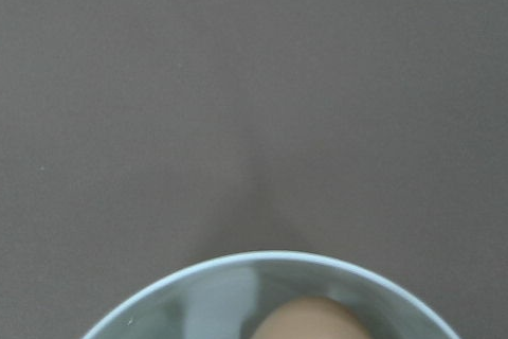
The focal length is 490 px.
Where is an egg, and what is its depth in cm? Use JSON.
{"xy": [311, 332], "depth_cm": 13.5}
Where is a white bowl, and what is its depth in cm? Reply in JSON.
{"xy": [199, 315], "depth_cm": 15.6}
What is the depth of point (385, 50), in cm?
18.0
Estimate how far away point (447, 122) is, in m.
0.179
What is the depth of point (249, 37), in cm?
17.8
